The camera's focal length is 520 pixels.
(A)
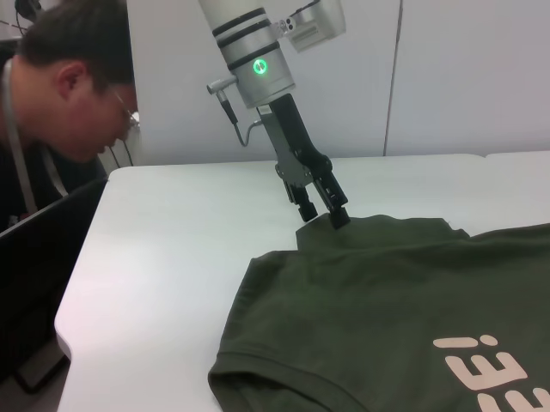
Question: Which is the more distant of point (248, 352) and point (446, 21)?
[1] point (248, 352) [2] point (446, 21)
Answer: 2

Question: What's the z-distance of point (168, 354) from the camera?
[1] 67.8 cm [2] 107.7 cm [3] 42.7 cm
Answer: 3

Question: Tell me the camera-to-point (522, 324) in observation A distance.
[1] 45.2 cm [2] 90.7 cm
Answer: 1

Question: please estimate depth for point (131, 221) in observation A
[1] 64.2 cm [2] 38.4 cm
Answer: 1

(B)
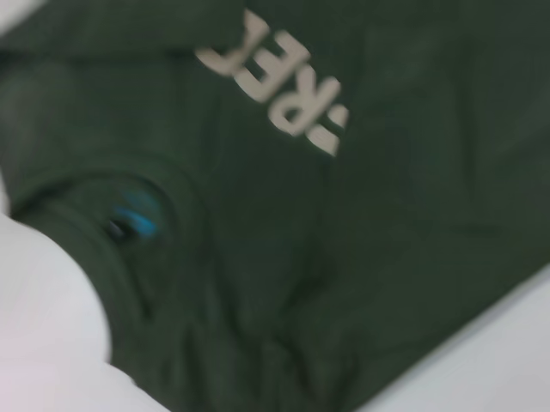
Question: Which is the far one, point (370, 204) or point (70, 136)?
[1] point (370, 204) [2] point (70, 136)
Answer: 2

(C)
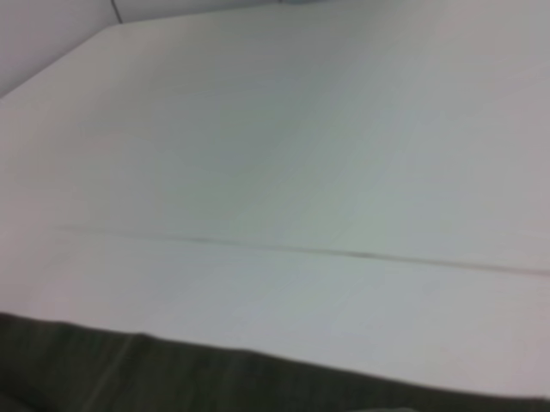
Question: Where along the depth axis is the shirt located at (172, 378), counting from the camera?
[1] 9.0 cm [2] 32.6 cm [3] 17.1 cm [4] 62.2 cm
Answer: 2

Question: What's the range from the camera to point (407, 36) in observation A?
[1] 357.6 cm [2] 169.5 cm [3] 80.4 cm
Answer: 3

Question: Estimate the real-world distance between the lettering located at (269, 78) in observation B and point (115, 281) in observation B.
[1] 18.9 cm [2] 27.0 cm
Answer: 1

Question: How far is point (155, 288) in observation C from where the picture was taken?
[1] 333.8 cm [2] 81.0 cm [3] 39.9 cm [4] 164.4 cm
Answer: 3

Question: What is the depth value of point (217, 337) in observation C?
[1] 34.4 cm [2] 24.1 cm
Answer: 1

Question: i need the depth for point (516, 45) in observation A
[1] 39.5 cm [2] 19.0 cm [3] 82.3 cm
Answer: 3

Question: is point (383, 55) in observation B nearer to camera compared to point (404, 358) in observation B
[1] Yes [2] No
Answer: 2

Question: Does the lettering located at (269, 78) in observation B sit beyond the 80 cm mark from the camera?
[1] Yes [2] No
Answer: 2

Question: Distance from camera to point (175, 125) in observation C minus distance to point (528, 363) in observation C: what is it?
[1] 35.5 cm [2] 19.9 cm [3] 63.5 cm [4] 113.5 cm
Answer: 1

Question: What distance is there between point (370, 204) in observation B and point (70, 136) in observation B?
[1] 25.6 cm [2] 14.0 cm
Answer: 1

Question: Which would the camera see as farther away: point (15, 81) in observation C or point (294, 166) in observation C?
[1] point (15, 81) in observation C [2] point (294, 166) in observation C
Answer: 1

